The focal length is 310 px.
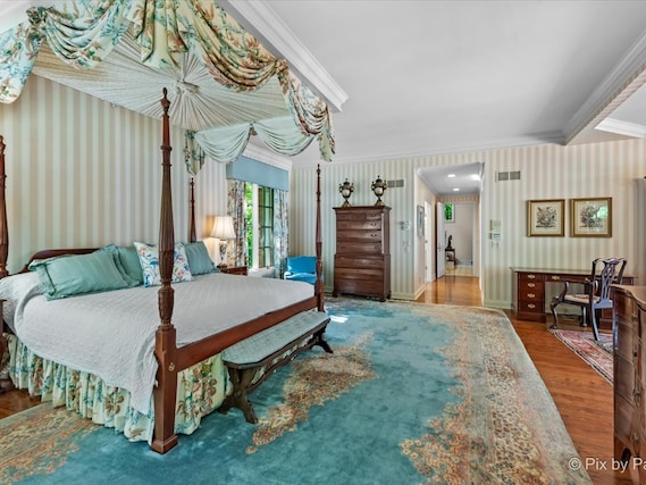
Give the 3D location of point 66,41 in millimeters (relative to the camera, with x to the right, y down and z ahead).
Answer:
(-1483, -1166, 1858)

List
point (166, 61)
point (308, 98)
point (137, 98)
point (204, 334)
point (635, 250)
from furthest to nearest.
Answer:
point (635, 250) > point (137, 98) > point (308, 98) > point (204, 334) > point (166, 61)

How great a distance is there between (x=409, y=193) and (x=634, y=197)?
10.7 ft

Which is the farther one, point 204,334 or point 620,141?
point 620,141

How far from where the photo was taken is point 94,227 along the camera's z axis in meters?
3.33

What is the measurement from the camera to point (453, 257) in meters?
11.3

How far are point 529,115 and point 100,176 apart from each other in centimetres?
519

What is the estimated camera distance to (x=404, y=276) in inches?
227

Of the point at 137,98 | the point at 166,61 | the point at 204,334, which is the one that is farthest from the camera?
the point at 137,98

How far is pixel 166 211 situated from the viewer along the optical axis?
1896mm

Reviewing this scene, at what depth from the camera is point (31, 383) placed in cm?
242

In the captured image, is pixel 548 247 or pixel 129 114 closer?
pixel 129 114

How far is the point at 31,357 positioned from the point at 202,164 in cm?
265

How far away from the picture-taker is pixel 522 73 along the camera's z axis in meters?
2.89

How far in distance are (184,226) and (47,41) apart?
8.03 feet

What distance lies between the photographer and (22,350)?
251 cm

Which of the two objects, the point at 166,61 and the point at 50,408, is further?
the point at 50,408

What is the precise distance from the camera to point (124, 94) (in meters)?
3.08

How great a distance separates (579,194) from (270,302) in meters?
4.94

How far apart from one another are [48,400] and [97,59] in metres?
2.38

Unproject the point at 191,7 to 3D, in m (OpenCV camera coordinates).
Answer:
(-0.65, -1.17, 1.56)

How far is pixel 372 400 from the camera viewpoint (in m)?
2.22

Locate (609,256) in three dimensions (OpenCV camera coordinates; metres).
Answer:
(4.29, 0.21, 4.40)
